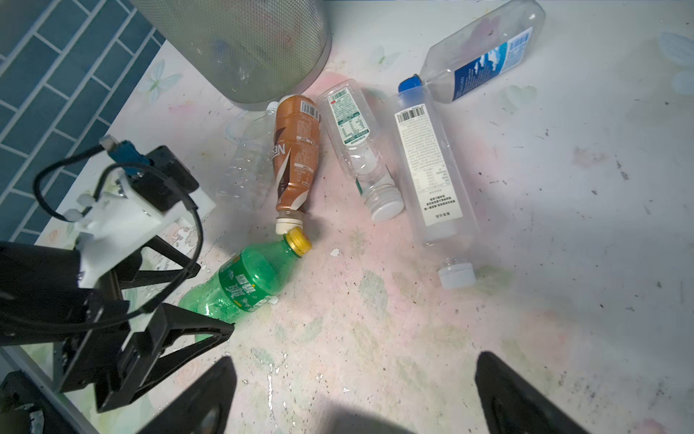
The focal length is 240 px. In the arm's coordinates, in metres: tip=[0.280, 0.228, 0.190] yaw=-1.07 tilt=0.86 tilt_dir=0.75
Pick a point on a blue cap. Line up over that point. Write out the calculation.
Blue cap: at (413, 82)
Spot straight below the gripper: (397, 340)
Gap right in the image ~ 0.043 m
Gap up in the image ~ 0.270 m
Image right, in the arm's axes = (cos(yaw), sin(yaw)) = (cos(-1.07), sin(-1.07)) = (0.480, -0.877)
Image up, in the arm's axes = (-sin(yaw), cos(yaw)) = (0.877, 0.480)
Move = gap right * image right + gap up * image up = 0.043 * (0.480, -0.877) + 0.270 * (0.877, 0.480) = (0.257, 0.092) m
Goal = tip + move = (0.280, 0.228) + (0.257, 0.092) = (0.537, 0.320) m
Length of the move = sqrt(0.257**2 + 0.092**2) = 0.273 m
Lined up before moving (within 0.02 m)? 0.273 >= 0.02, so no
